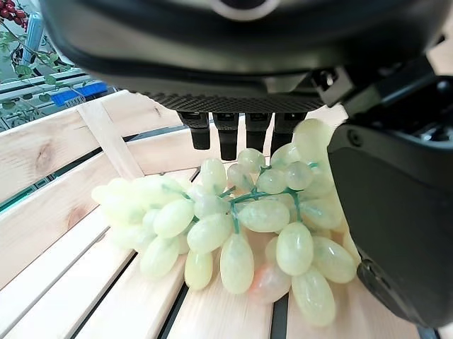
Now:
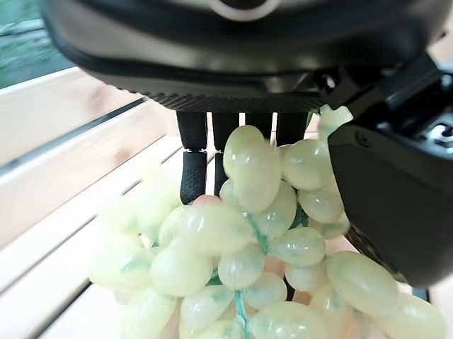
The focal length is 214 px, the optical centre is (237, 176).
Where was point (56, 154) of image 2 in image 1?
out of view
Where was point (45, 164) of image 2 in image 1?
out of view
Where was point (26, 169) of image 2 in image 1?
out of view
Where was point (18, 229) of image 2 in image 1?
out of view
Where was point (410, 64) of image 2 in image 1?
on the gripper
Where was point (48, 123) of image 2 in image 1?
out of view
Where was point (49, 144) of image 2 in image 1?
out of view
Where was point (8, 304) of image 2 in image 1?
out of view
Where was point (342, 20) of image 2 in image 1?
on the gripper
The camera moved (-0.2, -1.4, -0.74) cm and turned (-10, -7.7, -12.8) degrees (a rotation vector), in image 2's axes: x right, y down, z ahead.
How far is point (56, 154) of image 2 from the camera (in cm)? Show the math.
In image 1: out of view, so can't triangulate
Estimated depth ≈ 24.4 cm
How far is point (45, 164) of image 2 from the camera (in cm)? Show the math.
In image 1: out of view, so can't triangulate
Estimated depth ≈ 23.7 cm
